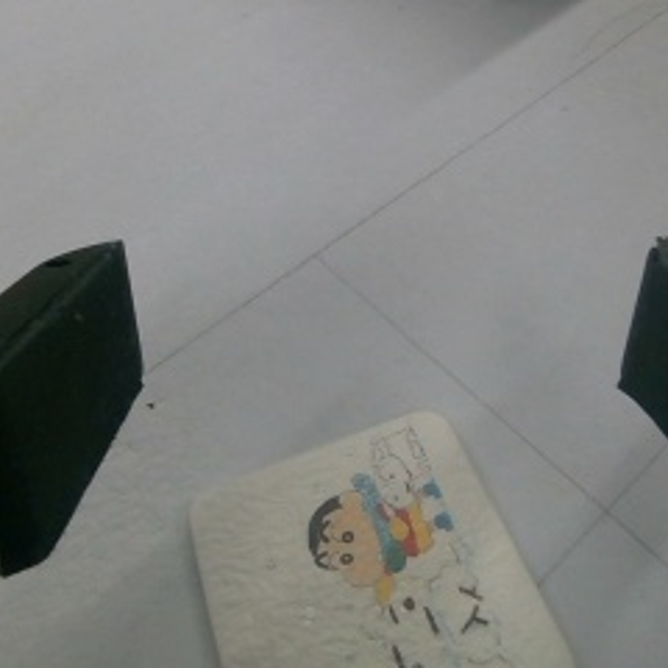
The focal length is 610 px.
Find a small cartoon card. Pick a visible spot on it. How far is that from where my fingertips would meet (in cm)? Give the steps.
Where the fingertips would meet: at (369, 308), depth ≈ 10.8 cm
Small cartoon card: at (366, 574), depth ≈ 11.5 cm
Forward = object depth - fingertip depth = 11.5 - 10.8 = 0.7 cm
Right of the fingertips ≈ 0.0 cm
Down from the fingertips ≈ 5.0 cm
Total distance = √(forward² + right² + down²) = √(0.7² + 0.0² + 5.0²) = 5.0 cm
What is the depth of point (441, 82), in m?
0.201
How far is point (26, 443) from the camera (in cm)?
7.2
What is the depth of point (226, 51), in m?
0.220
